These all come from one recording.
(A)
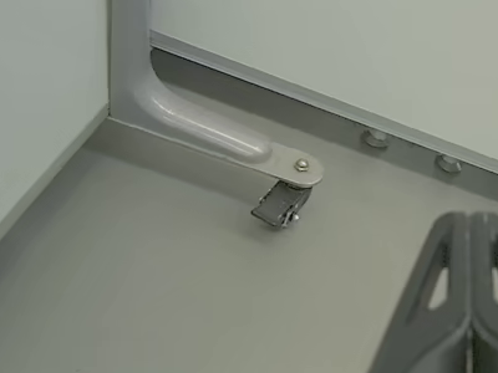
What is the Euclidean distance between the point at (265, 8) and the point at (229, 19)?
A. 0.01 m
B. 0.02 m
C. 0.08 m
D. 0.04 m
D
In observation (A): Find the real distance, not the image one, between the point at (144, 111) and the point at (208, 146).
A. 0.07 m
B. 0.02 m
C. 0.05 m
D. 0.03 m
A
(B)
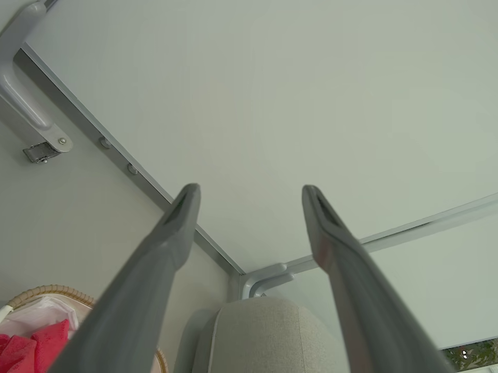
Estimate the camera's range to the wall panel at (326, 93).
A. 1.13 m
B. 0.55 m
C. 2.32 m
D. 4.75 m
B
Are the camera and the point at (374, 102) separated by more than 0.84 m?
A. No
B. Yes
A
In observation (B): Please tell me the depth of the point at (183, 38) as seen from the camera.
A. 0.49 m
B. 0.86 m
A
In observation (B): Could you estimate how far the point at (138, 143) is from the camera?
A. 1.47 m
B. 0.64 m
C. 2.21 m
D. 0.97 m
B
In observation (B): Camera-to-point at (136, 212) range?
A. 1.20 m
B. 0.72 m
B
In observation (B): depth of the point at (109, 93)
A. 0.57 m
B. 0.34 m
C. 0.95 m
A
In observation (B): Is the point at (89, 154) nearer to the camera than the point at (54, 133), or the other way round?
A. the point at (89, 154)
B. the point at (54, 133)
B
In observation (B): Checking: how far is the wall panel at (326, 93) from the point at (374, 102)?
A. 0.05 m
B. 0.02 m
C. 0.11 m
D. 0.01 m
C
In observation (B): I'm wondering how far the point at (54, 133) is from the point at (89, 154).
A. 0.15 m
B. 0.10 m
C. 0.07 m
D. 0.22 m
A
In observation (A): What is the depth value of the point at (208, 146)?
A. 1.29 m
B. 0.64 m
B
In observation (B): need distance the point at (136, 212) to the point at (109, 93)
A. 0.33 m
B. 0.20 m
A
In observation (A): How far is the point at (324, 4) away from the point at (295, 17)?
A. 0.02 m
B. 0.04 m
B
